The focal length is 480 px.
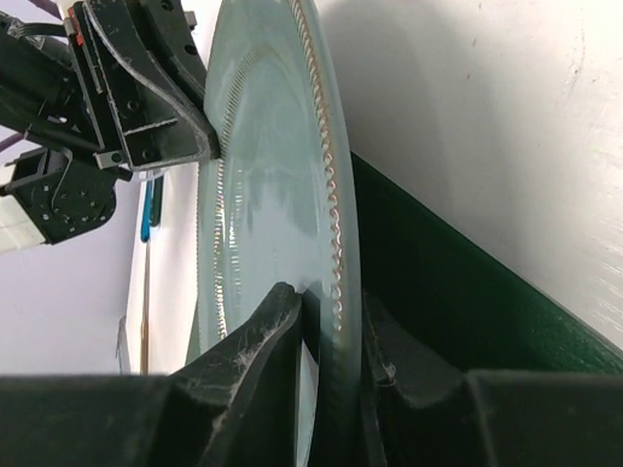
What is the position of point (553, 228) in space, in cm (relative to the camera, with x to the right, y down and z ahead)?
(4.9, -0.1, 9.3)

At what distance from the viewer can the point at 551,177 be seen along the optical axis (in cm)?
9.5

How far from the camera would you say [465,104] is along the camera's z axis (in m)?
0.12

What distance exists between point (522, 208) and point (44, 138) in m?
0.36

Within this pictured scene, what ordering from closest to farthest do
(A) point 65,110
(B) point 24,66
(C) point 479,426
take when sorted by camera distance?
(C) point 479,426 → (B) point 24,66 → (A) point 65,110

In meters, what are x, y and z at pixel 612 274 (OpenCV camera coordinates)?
(0.054, 0.007, 0.082)

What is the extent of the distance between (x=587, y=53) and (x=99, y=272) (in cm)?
83.3

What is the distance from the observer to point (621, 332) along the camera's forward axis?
8.0 cm

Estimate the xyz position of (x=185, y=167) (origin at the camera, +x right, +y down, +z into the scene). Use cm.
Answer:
(-11.9, -6.3, 45.5)

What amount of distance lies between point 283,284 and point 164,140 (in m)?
0.18

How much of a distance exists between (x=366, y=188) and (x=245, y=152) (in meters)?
0.09

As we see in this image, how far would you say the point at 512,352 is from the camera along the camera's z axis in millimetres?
101

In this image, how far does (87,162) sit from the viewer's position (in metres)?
0.37

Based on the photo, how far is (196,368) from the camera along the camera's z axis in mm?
80

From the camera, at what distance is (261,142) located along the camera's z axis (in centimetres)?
20.4

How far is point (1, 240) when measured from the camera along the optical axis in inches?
15.10

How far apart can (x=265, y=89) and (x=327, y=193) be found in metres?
0.11

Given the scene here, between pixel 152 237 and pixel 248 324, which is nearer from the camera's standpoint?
pixel 248 324

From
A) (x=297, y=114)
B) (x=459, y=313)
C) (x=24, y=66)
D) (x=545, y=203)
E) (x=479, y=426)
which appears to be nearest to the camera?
(x=479, y=426)

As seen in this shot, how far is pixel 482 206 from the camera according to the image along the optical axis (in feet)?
0.36

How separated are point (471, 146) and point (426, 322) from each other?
4.8cm

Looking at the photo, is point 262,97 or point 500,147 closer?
point 500,147

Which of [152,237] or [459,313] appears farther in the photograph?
[152,237]
